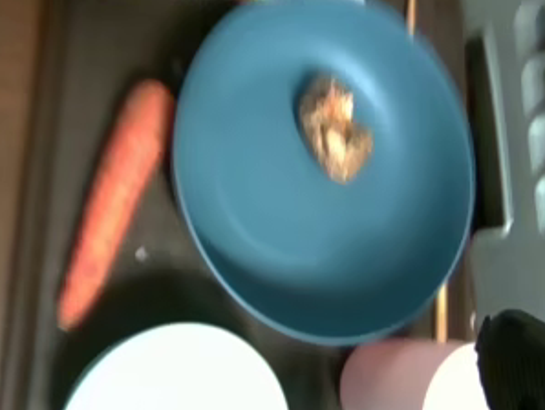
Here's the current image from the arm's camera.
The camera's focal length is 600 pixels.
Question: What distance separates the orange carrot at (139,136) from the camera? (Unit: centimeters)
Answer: 31

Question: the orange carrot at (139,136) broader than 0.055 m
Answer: No.

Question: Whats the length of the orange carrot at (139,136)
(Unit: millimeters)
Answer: 134

